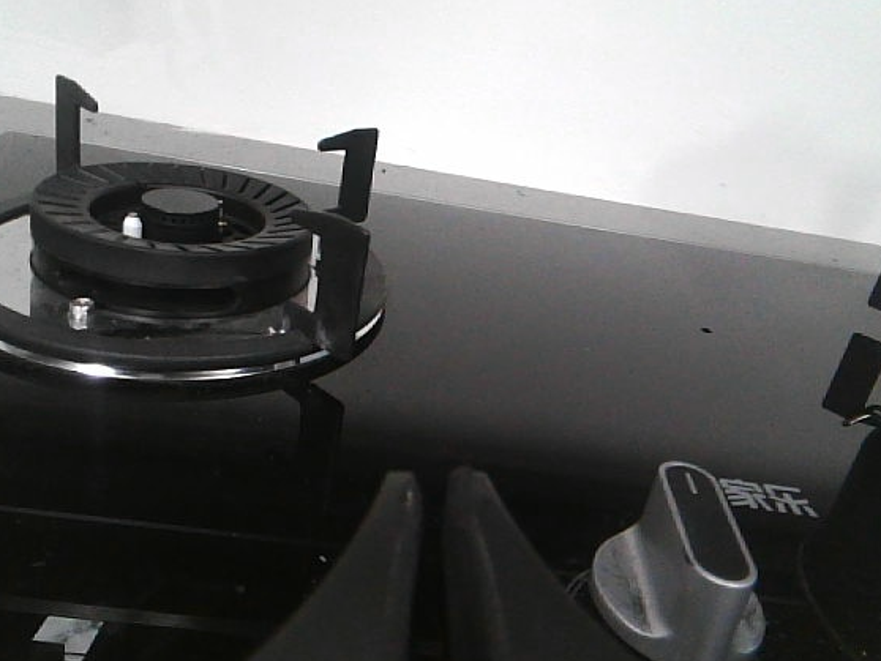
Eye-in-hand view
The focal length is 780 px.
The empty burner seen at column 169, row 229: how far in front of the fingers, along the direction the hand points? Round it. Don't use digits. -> Eight inches
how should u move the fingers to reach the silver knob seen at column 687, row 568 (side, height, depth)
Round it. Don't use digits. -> Right by two inches, then down by two inches, then forward by two inches
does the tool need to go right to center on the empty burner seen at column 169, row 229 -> No
